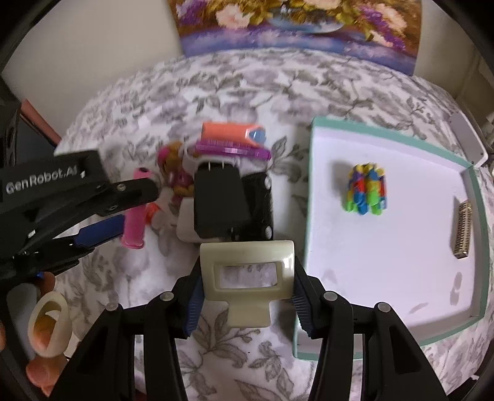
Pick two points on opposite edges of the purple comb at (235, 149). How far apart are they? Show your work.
Physical size: about 7.8 cm
Edges: (195, 145), (270, 153)
Size in the image = sqrt((270 - 195)^2 + (153 - 145)^2) = 75 px
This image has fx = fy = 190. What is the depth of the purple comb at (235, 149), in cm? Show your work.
Distance from the camera = focal length * physical size / size in the image = 190 * 7.8 / 75 = 19.8 cm
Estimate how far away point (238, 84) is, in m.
0.261
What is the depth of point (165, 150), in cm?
19.1
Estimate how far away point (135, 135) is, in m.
0.269
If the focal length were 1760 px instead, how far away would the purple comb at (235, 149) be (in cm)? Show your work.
Distance from the camera = focal length * physical size / size in the image = 1760 * 7.8 / 75 = 183.0 cm
